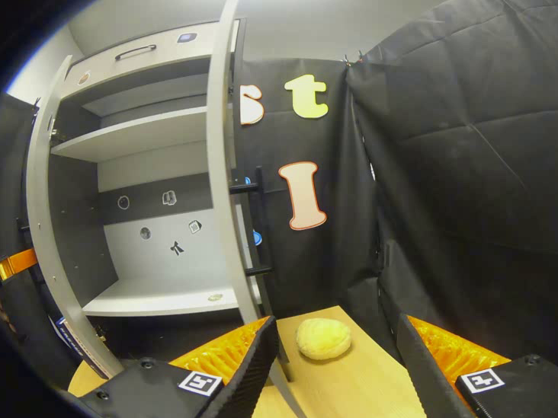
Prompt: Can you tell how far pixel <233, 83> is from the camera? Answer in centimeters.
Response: 40.2 cm or so.

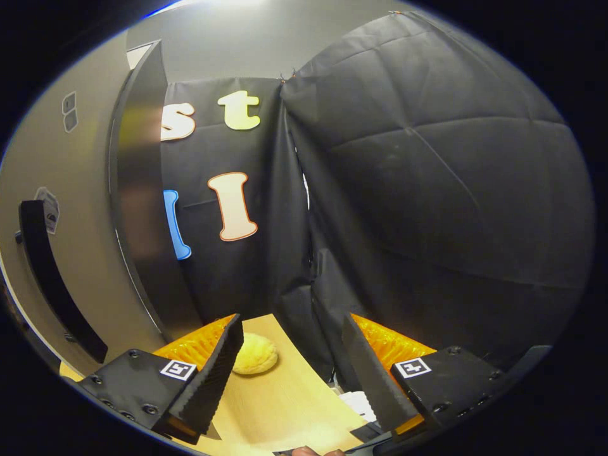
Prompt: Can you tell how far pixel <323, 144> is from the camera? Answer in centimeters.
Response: 69.8 cm or so.

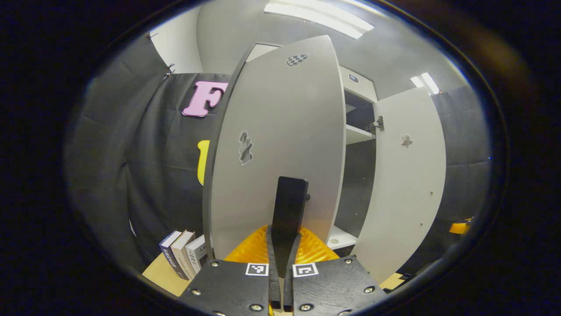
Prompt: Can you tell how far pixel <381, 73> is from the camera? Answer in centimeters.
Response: 30.6 cm or so.

